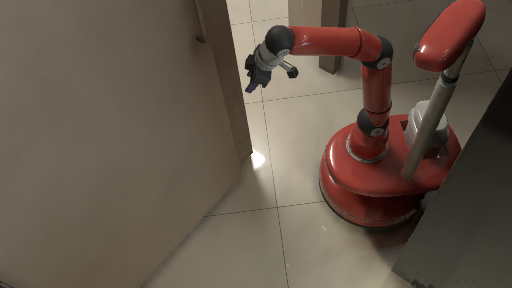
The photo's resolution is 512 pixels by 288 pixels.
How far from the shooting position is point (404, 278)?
69.52 inches

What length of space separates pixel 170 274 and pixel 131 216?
1.597ft

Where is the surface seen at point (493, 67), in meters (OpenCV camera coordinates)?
(1.280, -0.412, 2.361)

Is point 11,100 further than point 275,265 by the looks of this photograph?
No

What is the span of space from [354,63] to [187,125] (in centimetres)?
128.4

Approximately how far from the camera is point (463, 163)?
1.033 metres

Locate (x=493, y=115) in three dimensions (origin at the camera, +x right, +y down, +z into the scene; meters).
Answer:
(0.473, -0.057, 0.872)

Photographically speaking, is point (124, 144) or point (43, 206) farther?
point (124, 144)

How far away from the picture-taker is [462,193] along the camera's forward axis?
1.118 meters

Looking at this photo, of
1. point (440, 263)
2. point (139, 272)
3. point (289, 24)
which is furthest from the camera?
point (289, 24)

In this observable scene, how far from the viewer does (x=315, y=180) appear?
82.27 inches

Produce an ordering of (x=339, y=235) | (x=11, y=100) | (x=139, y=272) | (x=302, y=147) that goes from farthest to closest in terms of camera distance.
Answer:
1. (x=302, y=147)
2. (x=339, y=235)
3. (x=139, y=272)
4. (x=11, y=100)

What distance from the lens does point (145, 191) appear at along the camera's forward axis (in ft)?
5.017

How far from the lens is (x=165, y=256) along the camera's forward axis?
75.63 inches

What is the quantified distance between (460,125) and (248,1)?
1.489 meters

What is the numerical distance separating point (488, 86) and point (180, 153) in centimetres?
168.7

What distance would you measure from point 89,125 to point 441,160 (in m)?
1.290

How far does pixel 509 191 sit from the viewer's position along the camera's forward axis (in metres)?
0.998

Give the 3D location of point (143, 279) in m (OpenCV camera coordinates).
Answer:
(-0.479, 0.577, 1.866)

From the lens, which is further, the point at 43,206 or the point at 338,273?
the point at 338,273

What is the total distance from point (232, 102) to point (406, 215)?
0.872m

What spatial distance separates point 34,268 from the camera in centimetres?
127.3

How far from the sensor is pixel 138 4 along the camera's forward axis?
107.6cm
